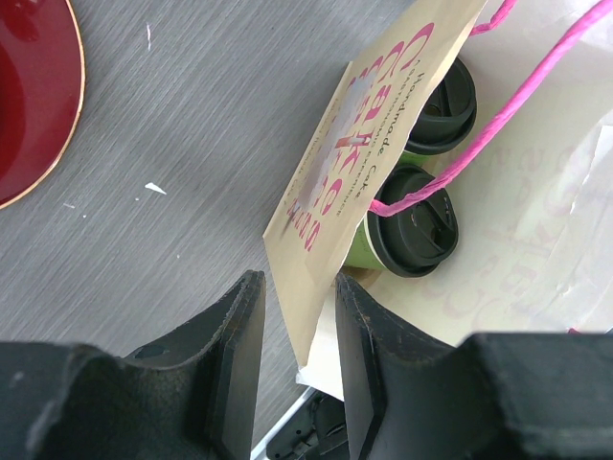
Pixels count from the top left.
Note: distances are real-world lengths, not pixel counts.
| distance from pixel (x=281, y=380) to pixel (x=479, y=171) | 32.1 cm |
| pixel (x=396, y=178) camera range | 27.7 cm |
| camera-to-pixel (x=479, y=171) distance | 29.8 cm |
